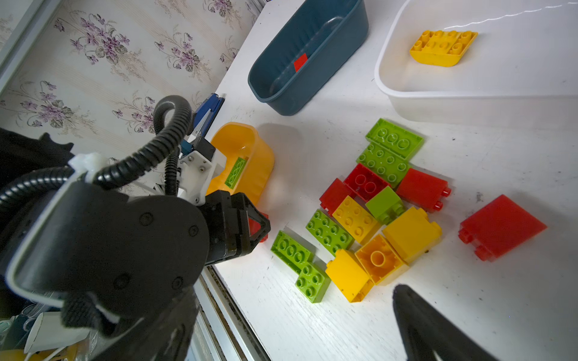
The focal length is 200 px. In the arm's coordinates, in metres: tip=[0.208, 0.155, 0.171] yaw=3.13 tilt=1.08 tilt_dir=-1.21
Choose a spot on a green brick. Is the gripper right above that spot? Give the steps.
Green brick: at (328, 232)
Going straight down, the gripper lands at: (380, 294)
Gap right in the picture ≈ -0.049 m
Gap up in the picture ≈ 0.067 m
Picture right, in the arm's axes = (cos(yaw), sin(yaw)) = (cos(3.13), sin(3.13)) = (-1.000, 0.012)
Picture up, in the arm's axes = (-sin(yaw), cos(yaw)) = (-0.012, -1.000)
Move = gap right × picture right + gap up × picture up = -0.049 × (-1.000, 0.012) + 0.067 × (-0.012, -1.000) = (0.048, -0.068) m
New position = tip + move = (0.208, 0.155) + (0.048, -0.068) = (0.256, 0.087) m
Distance to move = √(0.048² + (-0.068)²) = 0.083 m
Lined up (within 0.02 m)? 0.083 ≥ 0.02, so no
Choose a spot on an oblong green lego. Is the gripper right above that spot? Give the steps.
Oblong green lego: at (290, 251)
Going straight down, the gripper lands at: (380, 294)
Gap right in the picture ≈ -0.111 m
Gap up in the picture ≈ 0.053 m
Picture right, in the arm's axes = (cos(yaw), sin(yaw)) = (cos(3.13), sin(3.13)) = (-1.000, 0.012)
Picture up, in the arm's axes = (-sin(yaw), cos(yaw)) = (-0.012, -1.000)
Move = gap right × picture right + gap up × picture up = -0.111 × (-1.000, 0.012) + 0.053 × (-0.012, -1.000) = (0.110, -0.054) m
New position = tip + move = (0.208, 0.155) + (0.110, -0.054) = (0.318, 0.101) m
Distance to move = √(0.110² + (-0.054)²) = 0.123 m
Lined up (within 0.02 m)? 0.123 ≥ 0.02, so no
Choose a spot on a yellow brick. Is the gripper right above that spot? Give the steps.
Yellow brick: at (346, 272)
Going straight down, the gripper lands at: (380, 294)
Gap right in the picture ≈ -0.022 m
Gap up in the picture ≈ 0.019 m
Picture right, in the arm's axes = (cos(yaw), sin(yaw)) = (cos(3.13), sin(3.13)) = (-1.000, 0.012)
Picture up, in the arm's axes = (-sin(yaw), cos(yaw)) = (-0.012, -1.000)
Move = gap right × picture right + gap up × picture up = -0.022 × (-1.000, 0.012) + 0.019 × (-0.012, -1.000) = (0.022, -0.019) m
New position = tip + move = (0.208, 0.155) + (0.022, -0.019) = (0.230, 0.136) m
Distance to move = √(0.022² + (-0.019)²) = 0.029 m
Lined up (within 0.02 m)? 0.029 ≥ 0.02, so no
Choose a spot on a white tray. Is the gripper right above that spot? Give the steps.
White tray: at (502, 69)
Going straight down, the gripper lands at: (380, 294)
Gap right in the picture ≈ 0.174 m
Gap up in the picture ≈ 0.201 m
Picture right, in the arm's axes = (cos(yaw), sin(yaw)) = (cos(3.13), sin(3.13)) = (-1.000, 0.012)
Picture up, in the arm's axes = (-sin(yaw), cos(yaw)) = (-0.012, -1.000)
Move = gap right × picture right + gap up × picture up = 0.174 × (-1.000, 0.012) + 0.201 × (-0.012, -1.000) = (-0.176, -0.199) m
New position = tip + move = (0.208, 0.155) + (-0.176, -0.199) = (0.032, -0.044) m
Distance to move = √((-0.176)² + (-0.199)²) = 0.266 m
Lined up (within 0.02 m)? 0.266 ≥ 0.02, so no
